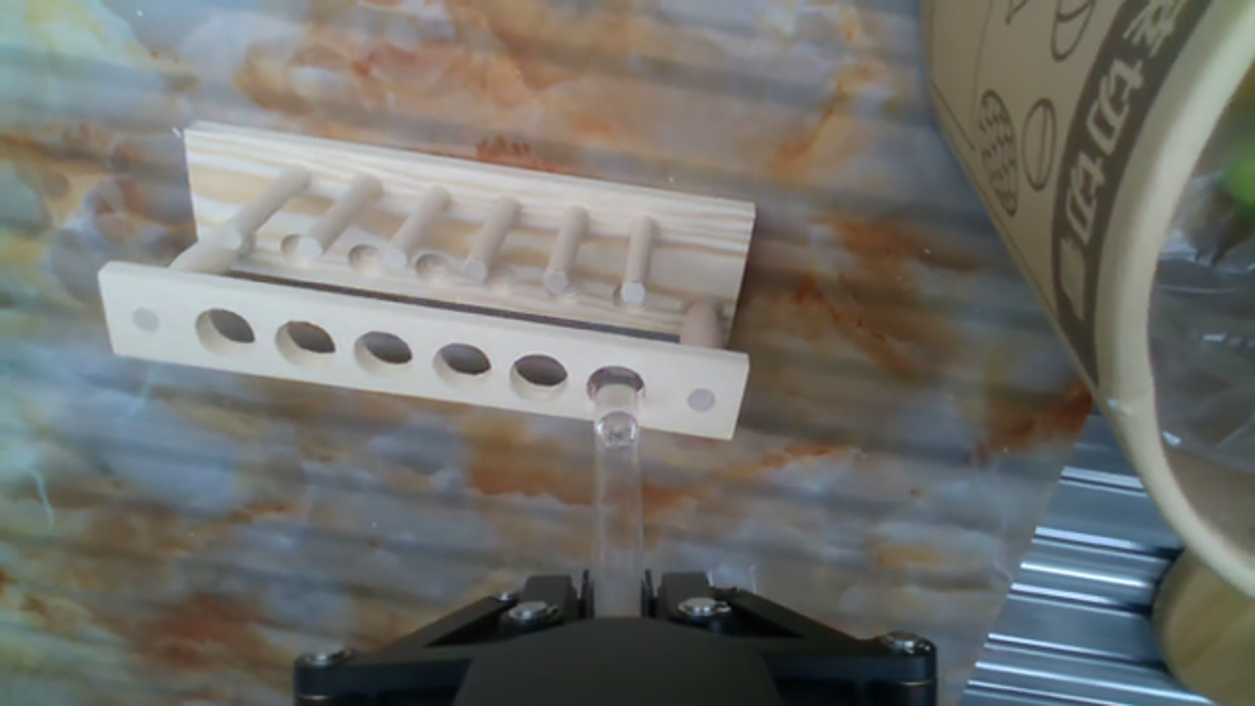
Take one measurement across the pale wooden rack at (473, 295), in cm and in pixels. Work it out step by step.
True span ≈ 10.1 cm
Edge pixels: (413, 395), (448, 159)
Span in the image = √((448 - 413)² + (395 - 159)²) = 239 px
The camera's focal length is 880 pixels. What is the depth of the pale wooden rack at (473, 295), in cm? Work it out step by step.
Depth = focal length · true span / span in the image = 880 · 10.1 / 239 = 37.2 cm
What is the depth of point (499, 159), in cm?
37.5
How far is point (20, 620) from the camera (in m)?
0.546
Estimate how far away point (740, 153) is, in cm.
36.7
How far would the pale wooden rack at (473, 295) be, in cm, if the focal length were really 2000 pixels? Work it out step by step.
Depth = focal length · true span / span in the image = 2000 · 10.1 / 239 = 84.5 cm
